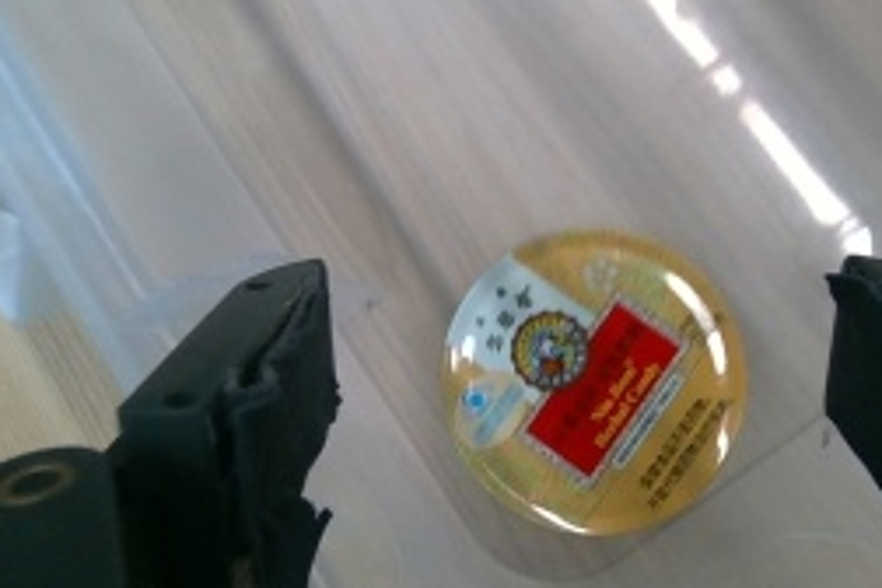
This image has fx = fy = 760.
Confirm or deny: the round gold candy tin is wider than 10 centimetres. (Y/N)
N
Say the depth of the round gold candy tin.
approximately 17.2 centimetres
